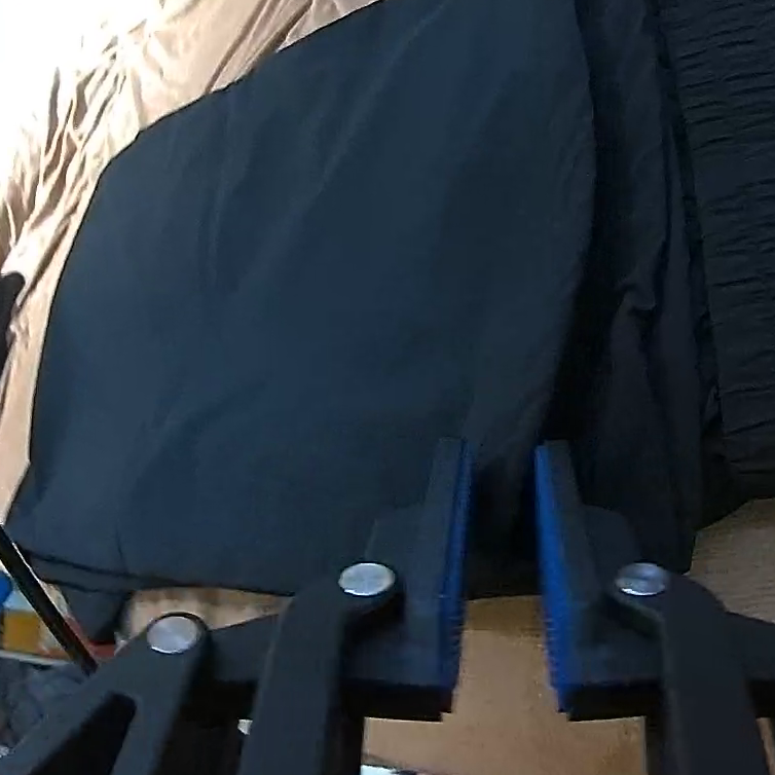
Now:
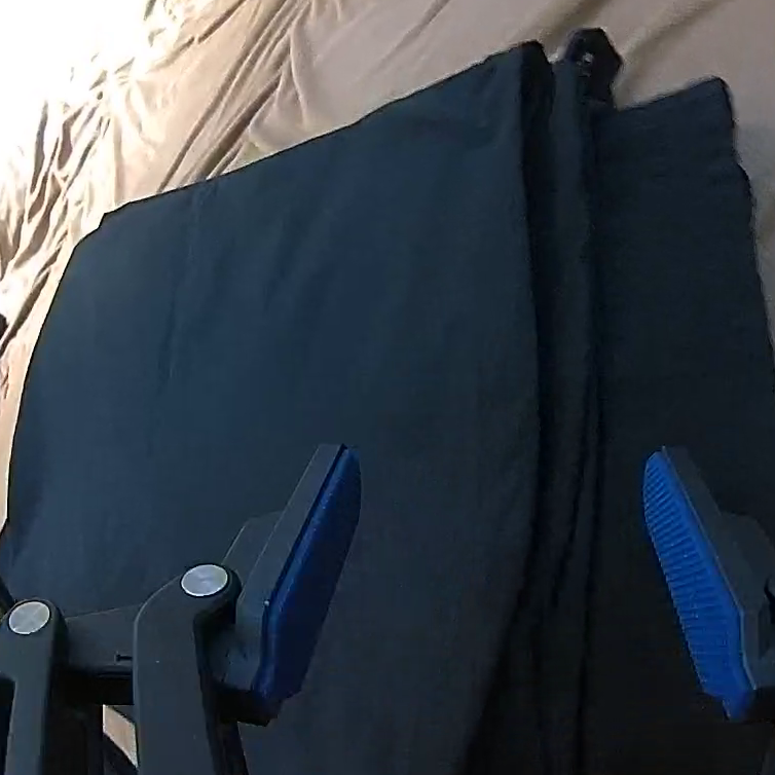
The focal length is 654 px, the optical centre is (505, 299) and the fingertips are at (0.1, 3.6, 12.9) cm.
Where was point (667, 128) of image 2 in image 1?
out of view
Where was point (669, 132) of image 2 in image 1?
out of view
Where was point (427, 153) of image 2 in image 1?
out of view
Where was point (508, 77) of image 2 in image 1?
out of view
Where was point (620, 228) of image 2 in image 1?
[674, 16]
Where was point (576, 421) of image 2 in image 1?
[655, 160]
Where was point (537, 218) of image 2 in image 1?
[588, 14]
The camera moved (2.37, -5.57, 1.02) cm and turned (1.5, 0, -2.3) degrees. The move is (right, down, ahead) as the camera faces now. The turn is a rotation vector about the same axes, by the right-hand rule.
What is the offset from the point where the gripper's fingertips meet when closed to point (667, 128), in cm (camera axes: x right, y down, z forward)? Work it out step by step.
Match in image 1: out of view, so can't triangulate
Depth by eye ≈ 18.9 cm
Right of the camera ≈ 4.9 cm
Down from the camera ≈ -5.2 cm
Offset = (right, down, depth) - fingertips = (4.9, -5.2, 18.9) - (0.1, 3.6, 12.9) = (4.8, -8.8, 6.0) cm
Is that point where the fingertips would close? no
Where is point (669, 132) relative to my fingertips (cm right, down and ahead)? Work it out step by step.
Match in image 1: out of view, so can't triangulate
Depth by eye ≈ 18.8 cm
Right of the camera ≈ 4.9 cm
Down from the camera ≈ -5.0 cm
Offset = (right, down, depth) - fingertips = (4.9, -5.0, 18.8) - (0.1, 3.6, 12.9) = (4.8, -8.6, 5.9) cm
Is that point where the fingertips would close? no
